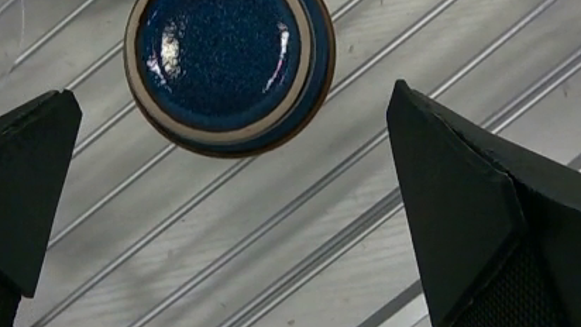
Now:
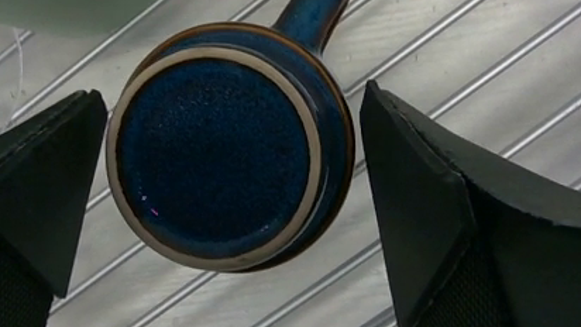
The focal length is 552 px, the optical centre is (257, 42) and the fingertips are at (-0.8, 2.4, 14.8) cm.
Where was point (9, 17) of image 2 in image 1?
out of view
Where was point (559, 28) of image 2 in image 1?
out of view
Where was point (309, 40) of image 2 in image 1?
out of view
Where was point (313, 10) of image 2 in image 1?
out of view
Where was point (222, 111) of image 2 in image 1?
[225, 9]
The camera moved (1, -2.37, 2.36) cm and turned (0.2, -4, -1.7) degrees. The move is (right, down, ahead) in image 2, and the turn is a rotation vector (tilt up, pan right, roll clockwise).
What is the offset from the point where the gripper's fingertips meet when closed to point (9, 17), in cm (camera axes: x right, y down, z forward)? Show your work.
Match in image 1: out of view, so can't triangulate
Depth by eye ≈ 16.1 cm
Right of the camera = (x - centre x) * depth / focal length = (9 - 257) * 16.1 / 552 = -7.2 cm
Down from the camera = (y - centre y) * depth / focal length = (17 - 42) * 16.1 / 552 = -0.7 cm
From the fingertips = (right, down, depth) - fingertips = (-7.2, -0.7, 16.1) - (-0.8, 2.4, 14.8) = (-6.4, -3.1, 1.3) cm
Is that point where the fingertips would close? no
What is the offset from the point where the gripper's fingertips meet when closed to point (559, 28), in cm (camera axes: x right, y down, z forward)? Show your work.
Match in image 1: out of view, so can't triangulate
Depth by eye ≈ 22.6 cm
Right of the camera = (x - centre x) * depth / focal length = (559 - 257) * 22.6 / 552 = 12.4 cm
Down from the camera = (y - centre y) * depth / focal length = (28 - 42) * 22.6 / 552 = -0.6 cm
From the fingertips = (right, down, depth) - fingertips = (12.4, -0.6, 22.6) - (-0.8, 2.4, 14.8) = (13.2, -3.0, 7.8) cm
Is that point where the fingertips would close? no
